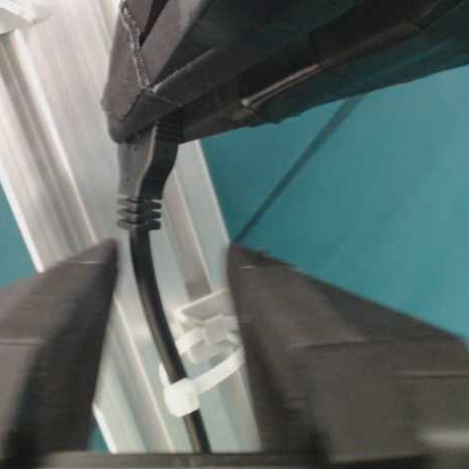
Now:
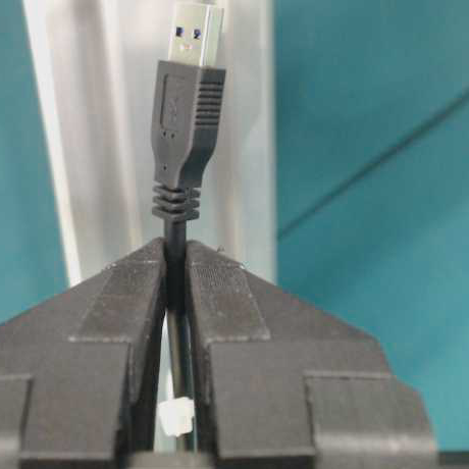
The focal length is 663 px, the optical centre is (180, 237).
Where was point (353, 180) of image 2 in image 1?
[295, 171]
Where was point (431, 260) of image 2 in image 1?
[391, 227]
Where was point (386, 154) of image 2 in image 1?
[318, 140]
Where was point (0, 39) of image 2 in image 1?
out of view
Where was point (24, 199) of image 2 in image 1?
out of view
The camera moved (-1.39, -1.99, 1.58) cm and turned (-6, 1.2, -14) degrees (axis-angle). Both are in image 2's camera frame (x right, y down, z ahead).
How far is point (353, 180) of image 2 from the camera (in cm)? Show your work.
In image 1: (295, 171)
Lens distortion: small
Corrected for the turn = (295, 171) rotated by (6, -1.2, 14) degrees = (304, 130)
Disparity in y = 130 - 180 = -50 px
Pixels from centre = 130 - 237 = -107 px
Depth = (focal length × move down - pixels from centre × move ahead) / disparity = (663 × (-1.99) - (-107) × 1.58) / (-50) = (-1319.37 - (-169.06)) / (-50) = -1150.31 / (-50) = 23.0 cm
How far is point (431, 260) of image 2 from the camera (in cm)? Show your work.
In image 1: (391, 227)
Lens distortion: small
Corrected for the turn = (391, 227) rotated by (6, -1.2, 14) degrees = (381, 208)
Disparity in y = 208 - 260 = -52 px
Pixels from centre = 208 - 237 = -29 px
Depth = (focal length × move down - pixels from centre × move ahead) / disparity = (663 × (-1.99) - (-29) × 1.58) / (-52) = (-1319.37 - (-45.82)) / (-52) = -1273.55 / (-52) = 24.5 cm
